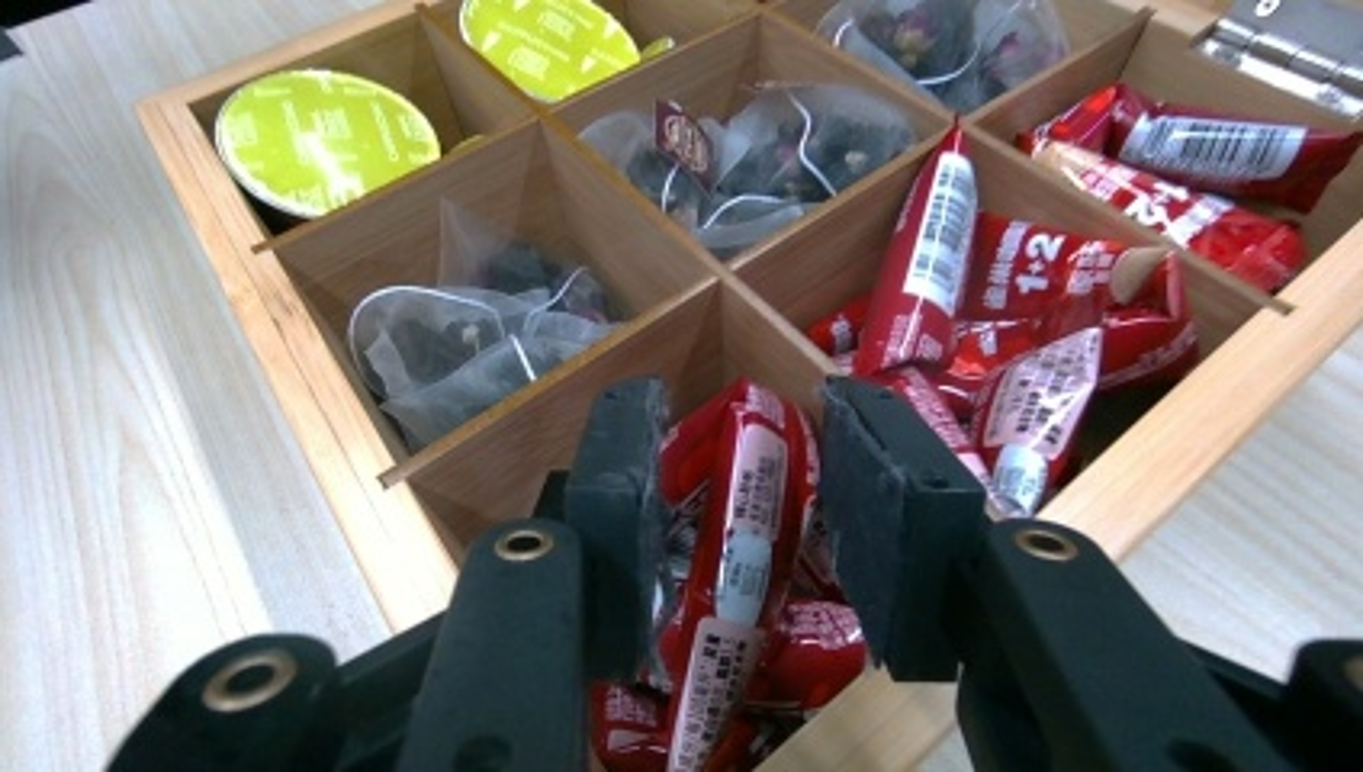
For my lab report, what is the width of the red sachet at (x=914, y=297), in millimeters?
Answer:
16 millimeters
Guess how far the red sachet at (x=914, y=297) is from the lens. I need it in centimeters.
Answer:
13.4 centimeters
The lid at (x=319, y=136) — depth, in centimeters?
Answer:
18.1 centimeters
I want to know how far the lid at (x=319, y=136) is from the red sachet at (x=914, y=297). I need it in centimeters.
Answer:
15.4 centimeters
